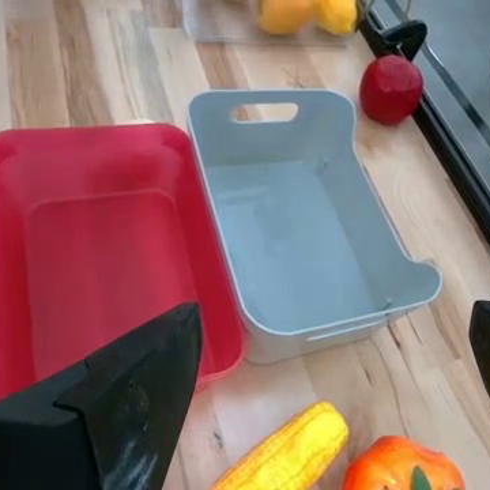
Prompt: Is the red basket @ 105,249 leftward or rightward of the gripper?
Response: left

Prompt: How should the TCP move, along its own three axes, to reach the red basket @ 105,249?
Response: left 15.0 cm, down 5.8 cm and forward 20.4 cm

